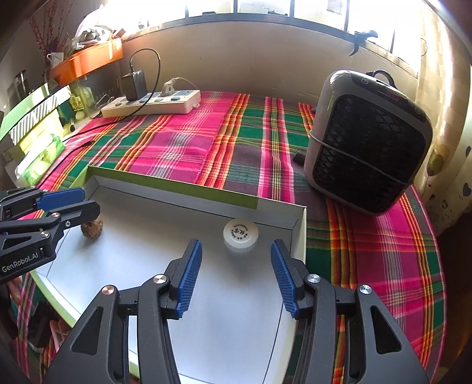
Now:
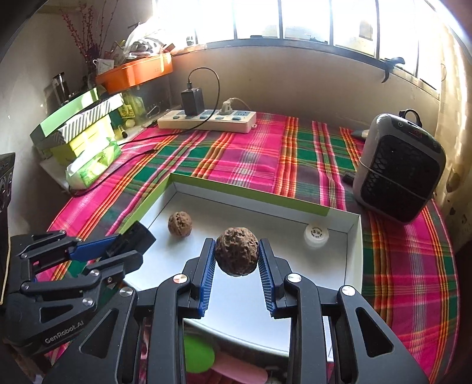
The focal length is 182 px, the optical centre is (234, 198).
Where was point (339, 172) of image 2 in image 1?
[290, 150]
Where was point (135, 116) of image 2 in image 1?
[84, 107]
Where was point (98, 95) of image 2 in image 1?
[49, 90]
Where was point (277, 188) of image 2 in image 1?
[204, 174]
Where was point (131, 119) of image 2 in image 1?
[81, 111]
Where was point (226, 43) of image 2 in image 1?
[177, 22]
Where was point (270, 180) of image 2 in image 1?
[198, 164]
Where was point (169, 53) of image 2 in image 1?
[119, 39]
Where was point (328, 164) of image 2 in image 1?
[277, 142]
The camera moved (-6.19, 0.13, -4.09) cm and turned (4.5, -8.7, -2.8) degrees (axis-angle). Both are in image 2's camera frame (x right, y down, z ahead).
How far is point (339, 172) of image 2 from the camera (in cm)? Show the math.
Match in image 1: (290, 150)
Lens distortion: too large to triangulate
Estimated depth ≈ 27.0 cm
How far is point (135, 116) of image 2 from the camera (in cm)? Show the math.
Match in image 1: (84, 107)
Lens distortion: too large to triangulate
Estimated depth ≈ 48.4 cm
